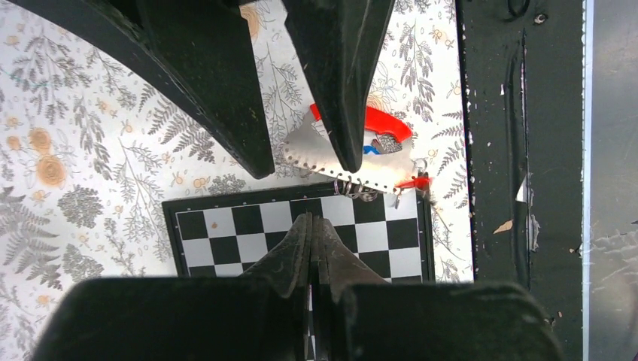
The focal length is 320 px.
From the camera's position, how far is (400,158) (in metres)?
0.376

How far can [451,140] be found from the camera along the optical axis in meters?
0.368

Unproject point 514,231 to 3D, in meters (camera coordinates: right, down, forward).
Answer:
(0.229, 0.056, 0.380)

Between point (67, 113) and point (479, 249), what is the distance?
53.8 centimetres

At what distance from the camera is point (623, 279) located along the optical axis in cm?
37.8

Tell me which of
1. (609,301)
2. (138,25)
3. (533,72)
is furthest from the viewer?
(609,301)

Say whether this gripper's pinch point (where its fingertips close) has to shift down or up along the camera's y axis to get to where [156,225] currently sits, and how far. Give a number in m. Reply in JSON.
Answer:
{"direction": "down", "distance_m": 0.035}

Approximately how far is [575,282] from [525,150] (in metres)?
0.174

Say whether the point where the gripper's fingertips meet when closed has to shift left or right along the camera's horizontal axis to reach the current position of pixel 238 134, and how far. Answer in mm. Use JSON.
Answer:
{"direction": "left", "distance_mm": 33}

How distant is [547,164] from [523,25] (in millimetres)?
153

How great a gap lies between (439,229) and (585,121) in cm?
19.5

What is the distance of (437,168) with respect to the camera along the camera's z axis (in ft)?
1.231

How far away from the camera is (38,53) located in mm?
390

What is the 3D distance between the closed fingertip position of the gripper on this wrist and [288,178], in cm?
24.8

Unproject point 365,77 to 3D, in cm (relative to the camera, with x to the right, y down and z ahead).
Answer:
(1.7, -4.1, 12.4)

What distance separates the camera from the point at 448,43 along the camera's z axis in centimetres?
34.8

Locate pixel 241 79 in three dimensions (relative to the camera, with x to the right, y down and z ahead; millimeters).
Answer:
(-34, -46, 141)

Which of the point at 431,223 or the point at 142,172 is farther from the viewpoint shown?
the point at 142,172

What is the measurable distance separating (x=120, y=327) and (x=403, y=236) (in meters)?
0.365

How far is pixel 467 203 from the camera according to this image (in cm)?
38.0

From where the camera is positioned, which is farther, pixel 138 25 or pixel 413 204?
pixel 413 204

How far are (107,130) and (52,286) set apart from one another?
24.7cm

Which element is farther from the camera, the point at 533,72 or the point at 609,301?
the point at 609,301

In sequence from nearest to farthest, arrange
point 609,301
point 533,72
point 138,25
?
point 138,25, point 533,72, point 609,301

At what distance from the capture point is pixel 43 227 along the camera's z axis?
437 mm

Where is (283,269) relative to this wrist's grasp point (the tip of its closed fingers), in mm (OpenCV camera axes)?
(-7, 3, -66)

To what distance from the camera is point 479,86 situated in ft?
1.159
